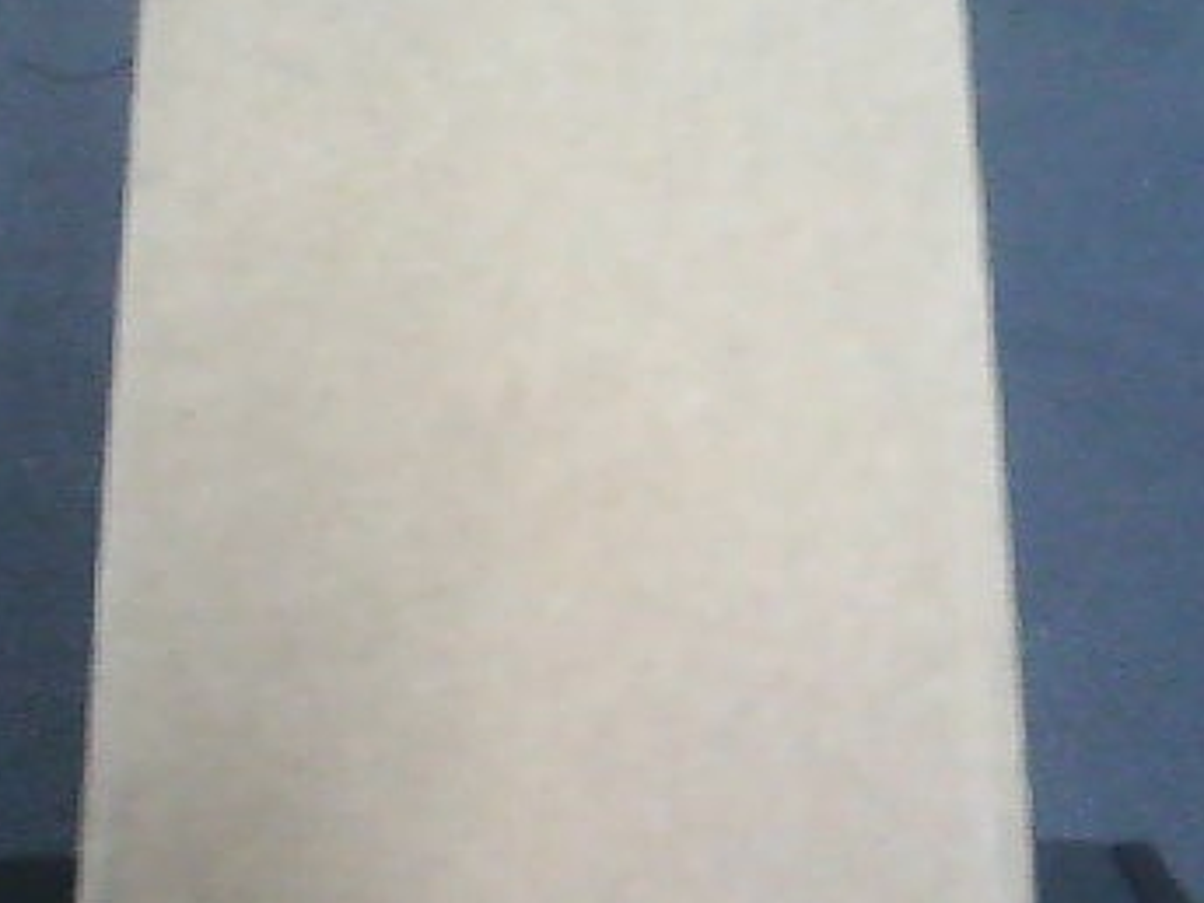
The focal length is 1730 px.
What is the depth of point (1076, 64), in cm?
64.5
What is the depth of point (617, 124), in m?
0.096
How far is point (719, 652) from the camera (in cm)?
8.8
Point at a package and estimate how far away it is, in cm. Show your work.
Position in the image: (554, 337)
Edge pixels: (103, 542), (1006, 542)
Span in pixels = 1006 - 103 = 903 px
Physical span ≈ 4.6 cm
Depth = focal length · physical span / span in pixels = 1730 · 4.6 / 903 = 8.8 cm
